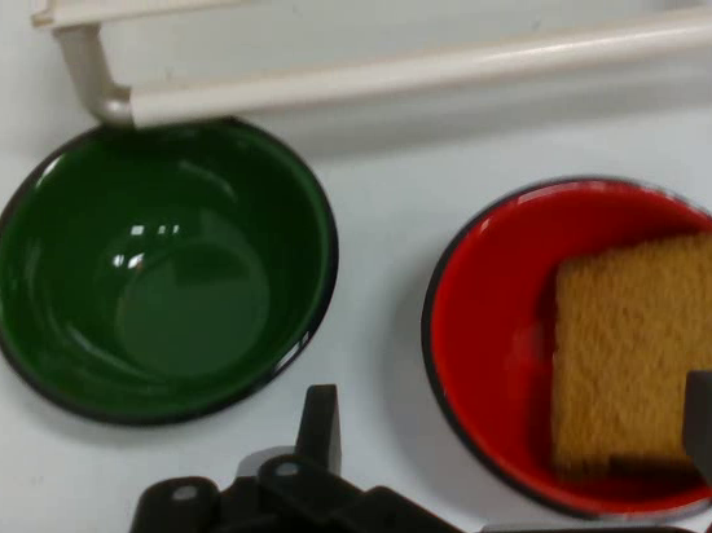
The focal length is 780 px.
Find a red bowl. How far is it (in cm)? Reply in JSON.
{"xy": [488, 304], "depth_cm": 38.2}
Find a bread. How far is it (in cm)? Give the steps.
Pixel: (653, 311)
Edge pixels: (670, 238), (670, 467)
Size in pixels = 467 - 238 = 229 px
Real size: about 10.3 cm
Distance = focal length * real size / size in pixels = 780 * 10.3 / 229 = 35.1 cm
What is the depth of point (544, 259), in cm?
38.7
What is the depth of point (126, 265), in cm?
40.1
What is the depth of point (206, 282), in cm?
40.4
